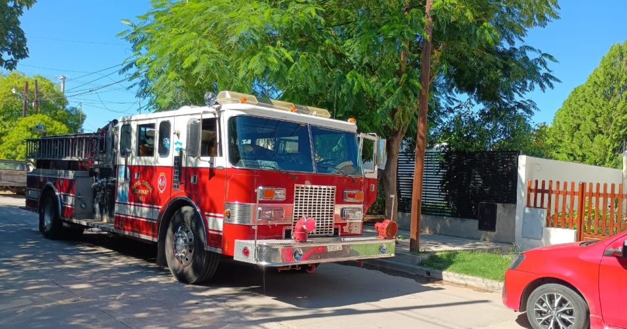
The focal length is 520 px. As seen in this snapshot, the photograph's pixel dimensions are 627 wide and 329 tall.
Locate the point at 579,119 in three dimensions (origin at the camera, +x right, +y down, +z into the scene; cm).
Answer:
(1418, -243, 2777)

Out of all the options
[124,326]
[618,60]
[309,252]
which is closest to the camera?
[124,326]

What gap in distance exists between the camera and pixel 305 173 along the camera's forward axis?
7.49m

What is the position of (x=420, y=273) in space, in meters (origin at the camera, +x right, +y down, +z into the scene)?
(2.01, 2.04, 9.76)

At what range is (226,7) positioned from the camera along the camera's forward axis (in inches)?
425

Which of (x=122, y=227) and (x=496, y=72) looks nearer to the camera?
(x=122, y=227)

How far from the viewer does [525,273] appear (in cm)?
616

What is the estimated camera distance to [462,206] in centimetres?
1487

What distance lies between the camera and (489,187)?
14180mm

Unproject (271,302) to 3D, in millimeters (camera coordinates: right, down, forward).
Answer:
(-574, 1899, 7129)

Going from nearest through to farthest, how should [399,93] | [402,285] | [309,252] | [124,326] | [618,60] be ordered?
[124,326] → [309,252] → [402,285] → [399,93] → [618,60]

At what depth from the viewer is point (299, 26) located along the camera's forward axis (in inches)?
411

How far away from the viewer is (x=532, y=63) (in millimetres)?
14156

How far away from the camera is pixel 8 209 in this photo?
19.2 meters

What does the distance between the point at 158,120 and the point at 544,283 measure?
6305 millimetres

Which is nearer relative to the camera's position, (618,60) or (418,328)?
(418,328)

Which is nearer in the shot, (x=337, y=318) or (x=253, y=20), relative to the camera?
(x=337, y=318)

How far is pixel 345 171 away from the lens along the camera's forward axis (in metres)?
8.16

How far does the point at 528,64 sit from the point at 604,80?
1587 cm

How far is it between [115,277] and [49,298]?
1.47m

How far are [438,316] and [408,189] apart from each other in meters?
9.87

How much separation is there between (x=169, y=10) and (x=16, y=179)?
18.6 m

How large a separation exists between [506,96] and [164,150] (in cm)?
1094
